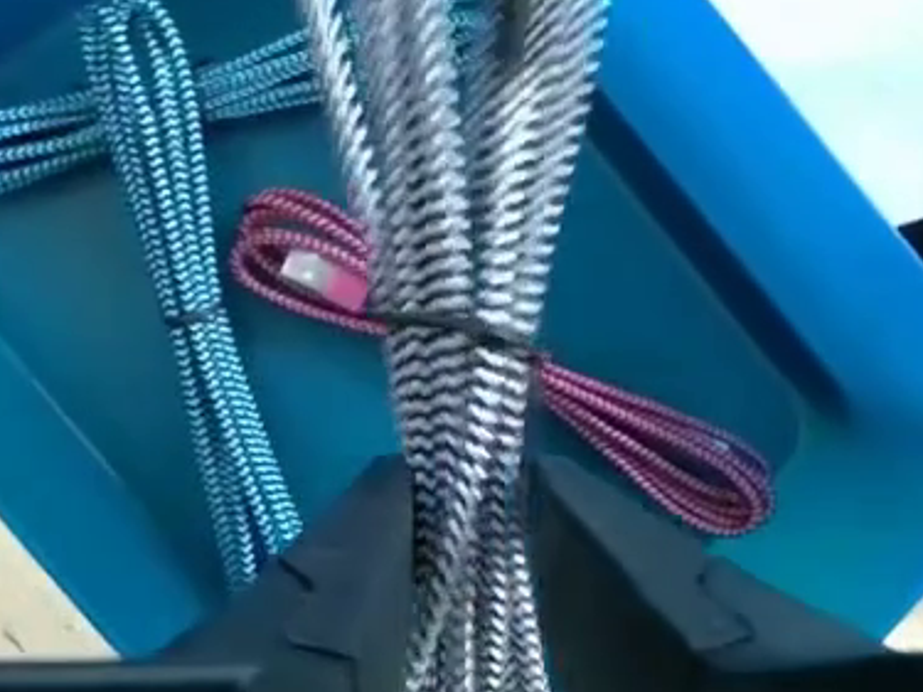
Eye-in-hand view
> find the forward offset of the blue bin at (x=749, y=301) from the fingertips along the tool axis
roughly 12.8 centimeters
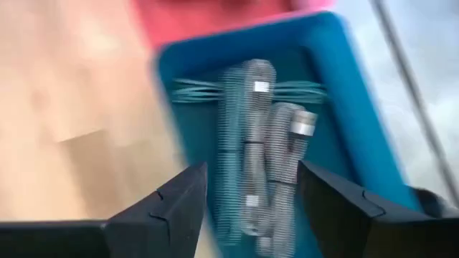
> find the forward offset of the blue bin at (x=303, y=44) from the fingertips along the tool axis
roughly 18.1 centimeters
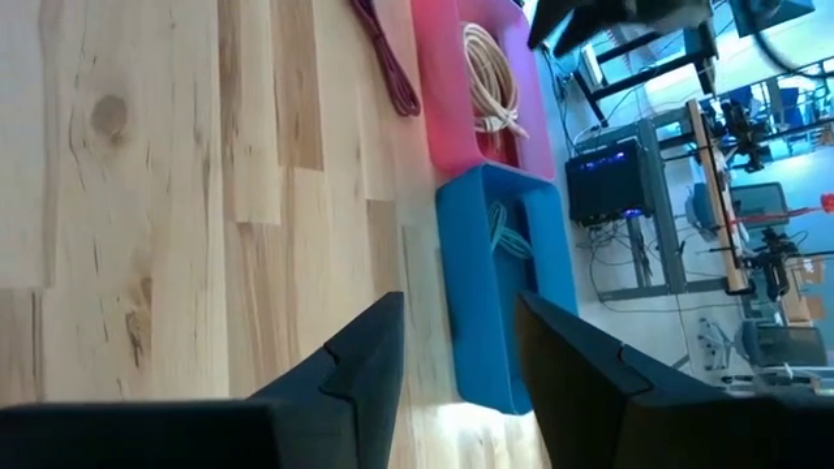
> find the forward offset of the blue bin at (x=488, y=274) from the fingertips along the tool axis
roughly 28.1 centimeters
